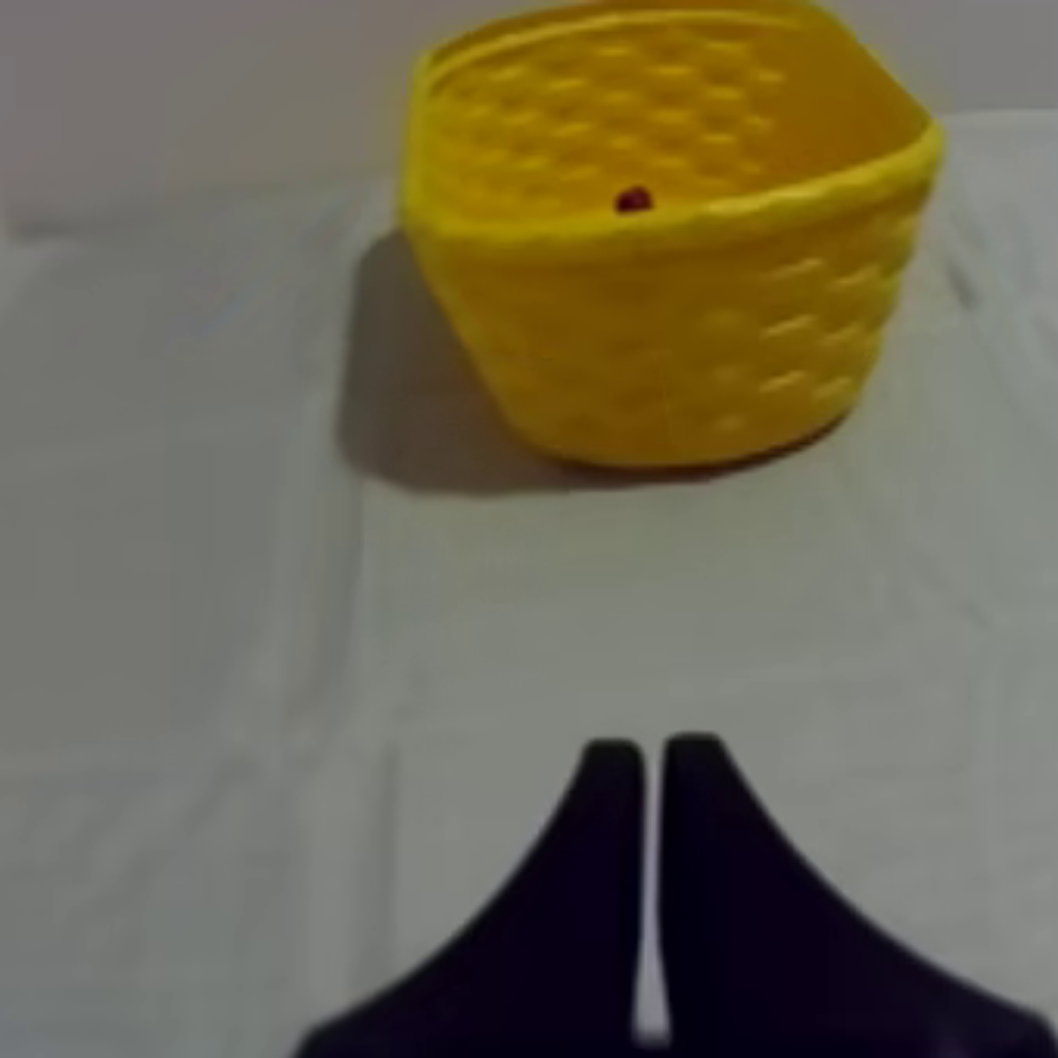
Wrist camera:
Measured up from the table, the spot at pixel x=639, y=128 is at 2 in.
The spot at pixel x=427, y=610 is 0 in above the table.
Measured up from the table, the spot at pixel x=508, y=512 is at 0 in.
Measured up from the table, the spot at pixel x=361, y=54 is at 3 in.
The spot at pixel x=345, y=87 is 2 in above the table.
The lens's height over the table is 11 in.
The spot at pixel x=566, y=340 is 3 in above the table.
